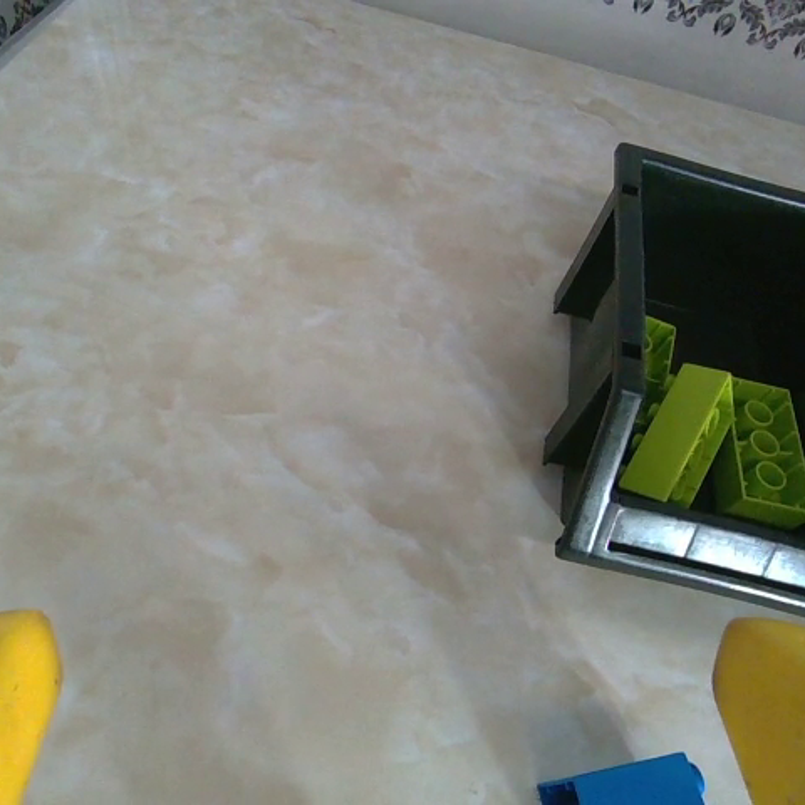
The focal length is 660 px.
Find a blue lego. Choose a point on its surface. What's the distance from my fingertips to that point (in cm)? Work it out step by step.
Where the fingertips would meet: at (386, 648), depth ~ 9.4 cm
Blue lego: at (663, 780), depth ~ 19.6 cm
Ahead = object depth - fingertip depth = 19.6 - 9.4 = 10.2 cm
Right of the fingertips ~ 8.4 cm
Down from the fingertips ~ 7.8 cm
Distance = sqrt(ahead**2 + right**2 + down**2) = sqrt(10.2**2 + 8.4**2 + 7.8**2) = 15.3 cm
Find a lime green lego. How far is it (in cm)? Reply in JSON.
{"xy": [673, 457], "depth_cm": 25.4}
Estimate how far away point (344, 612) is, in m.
0.24
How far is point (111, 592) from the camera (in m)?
0.23
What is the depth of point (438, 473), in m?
0.28
